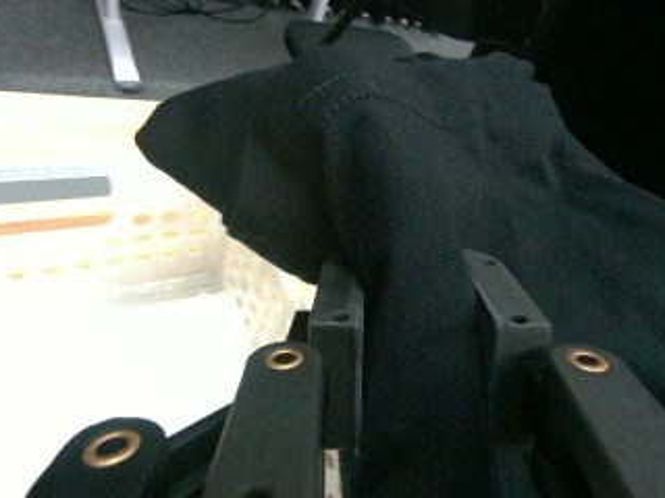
Question: Let me know the depth of the spot at [639, 245]. [centimeters]
Answer: ~14.6 cm

Question: Find the difference in distance from the camera, the spot at [173, 44] versus the spot at [73, 212]. [centimeters]
Answer: ~136.4 cm

Question: How far into the scene is the spot at [63, 258], counting from the camera (centimeters)?
Answer: ~24.6 cm

